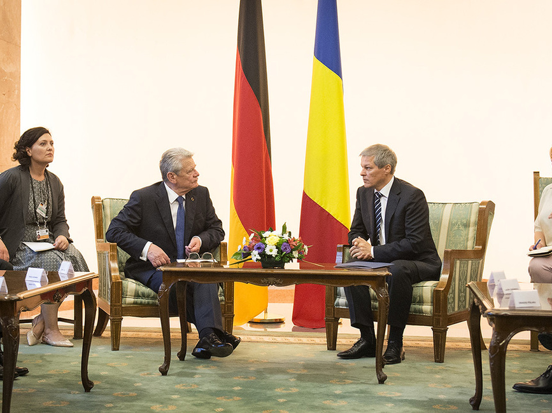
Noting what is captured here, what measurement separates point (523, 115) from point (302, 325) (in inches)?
117

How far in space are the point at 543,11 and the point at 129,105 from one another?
4.03 m

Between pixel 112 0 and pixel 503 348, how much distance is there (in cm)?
555

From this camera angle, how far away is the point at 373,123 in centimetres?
607

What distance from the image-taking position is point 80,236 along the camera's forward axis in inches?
249

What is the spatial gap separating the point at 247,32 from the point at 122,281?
218 centimetres

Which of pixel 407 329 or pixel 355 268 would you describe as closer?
pixel 355 268

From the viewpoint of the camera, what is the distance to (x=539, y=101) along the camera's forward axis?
5844mm

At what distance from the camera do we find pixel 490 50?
5.96 meters

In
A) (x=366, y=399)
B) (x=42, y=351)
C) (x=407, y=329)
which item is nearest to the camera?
(x=366, y=399)

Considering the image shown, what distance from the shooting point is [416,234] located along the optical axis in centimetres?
375

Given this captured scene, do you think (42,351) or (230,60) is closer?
(42,351)

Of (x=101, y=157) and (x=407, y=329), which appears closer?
(x=407, y=329)

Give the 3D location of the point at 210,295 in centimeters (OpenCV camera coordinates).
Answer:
(-37, 50, 355)

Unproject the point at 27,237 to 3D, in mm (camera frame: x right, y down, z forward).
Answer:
(-1549, 193, 3977)

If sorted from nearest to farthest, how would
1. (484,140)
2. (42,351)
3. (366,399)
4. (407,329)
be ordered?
(366,399) → (42,351) → (407,329) → (484,140)

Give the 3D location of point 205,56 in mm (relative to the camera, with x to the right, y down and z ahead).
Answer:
(-696, -1483, 6268)

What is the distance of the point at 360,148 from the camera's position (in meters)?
6.06

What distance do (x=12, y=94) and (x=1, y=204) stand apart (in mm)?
1809

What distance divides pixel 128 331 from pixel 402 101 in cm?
333

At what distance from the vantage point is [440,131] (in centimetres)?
598

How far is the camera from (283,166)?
6.16 metres

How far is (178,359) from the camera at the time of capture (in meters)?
3.53
